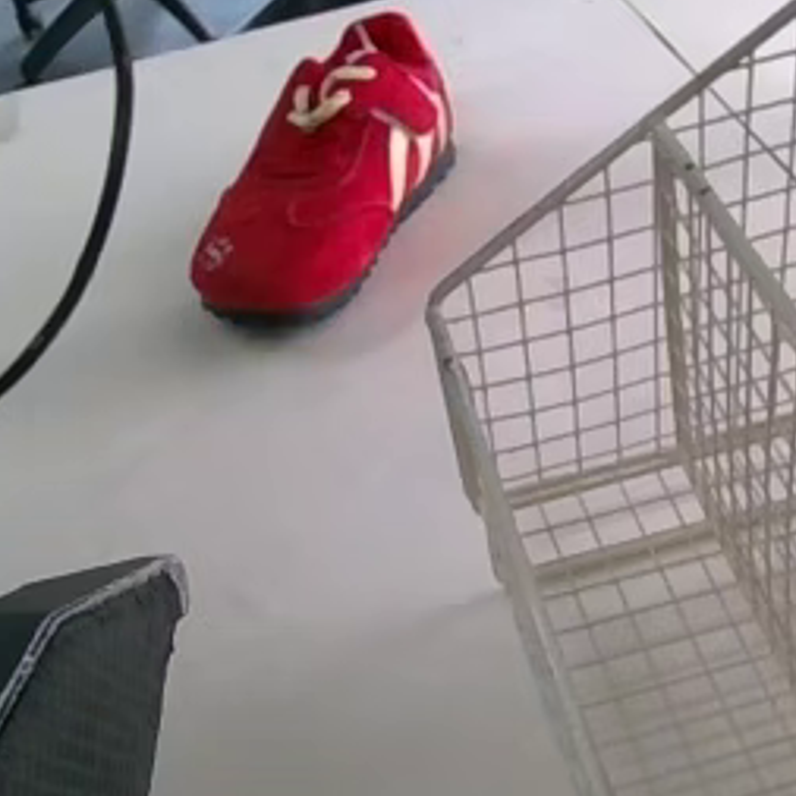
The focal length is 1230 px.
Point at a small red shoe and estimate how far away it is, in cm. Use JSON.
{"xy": [357, 146], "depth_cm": 50.1}
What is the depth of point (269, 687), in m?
0.373
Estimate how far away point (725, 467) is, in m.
0.383
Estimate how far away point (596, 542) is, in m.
0.391
